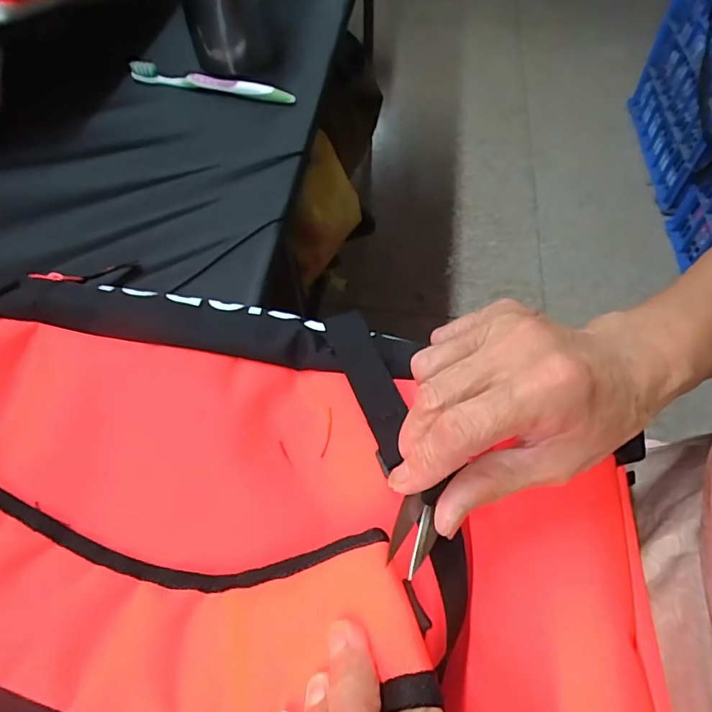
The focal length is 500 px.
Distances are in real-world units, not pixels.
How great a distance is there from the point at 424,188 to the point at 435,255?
26.2 cm

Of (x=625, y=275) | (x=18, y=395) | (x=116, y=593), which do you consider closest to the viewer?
(x=116, y=593)

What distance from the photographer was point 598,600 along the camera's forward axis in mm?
243

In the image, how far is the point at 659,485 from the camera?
0.304 meters

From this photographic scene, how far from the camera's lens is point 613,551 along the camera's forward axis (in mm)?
249

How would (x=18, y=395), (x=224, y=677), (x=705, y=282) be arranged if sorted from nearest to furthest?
(x=224, y=677)
(x=705, y=282)
(x=18, y=395)

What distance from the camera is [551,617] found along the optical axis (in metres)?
0.242

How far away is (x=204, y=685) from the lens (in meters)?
0.219

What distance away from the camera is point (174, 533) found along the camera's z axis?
278 mm

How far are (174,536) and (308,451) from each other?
9.0 cm

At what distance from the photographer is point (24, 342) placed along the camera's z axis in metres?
0.329

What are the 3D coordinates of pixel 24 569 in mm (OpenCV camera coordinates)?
(-164, 105, 247)

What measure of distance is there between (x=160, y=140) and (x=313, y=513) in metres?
0.413

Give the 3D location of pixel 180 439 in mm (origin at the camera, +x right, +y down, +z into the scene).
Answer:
(-108, 52, 311)

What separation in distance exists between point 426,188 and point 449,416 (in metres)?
1.418

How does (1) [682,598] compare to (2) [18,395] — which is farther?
(2) [18,395]

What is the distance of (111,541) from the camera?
26.9cm

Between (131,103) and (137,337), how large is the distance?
341 mm

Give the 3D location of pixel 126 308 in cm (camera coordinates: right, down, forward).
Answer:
(-15.8, -3.2, 34.5)

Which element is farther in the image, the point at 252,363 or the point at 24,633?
the point at 252,363

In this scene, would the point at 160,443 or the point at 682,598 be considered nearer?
the point at 682,598

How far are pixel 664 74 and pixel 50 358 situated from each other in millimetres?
1938

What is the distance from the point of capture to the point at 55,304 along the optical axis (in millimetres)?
330
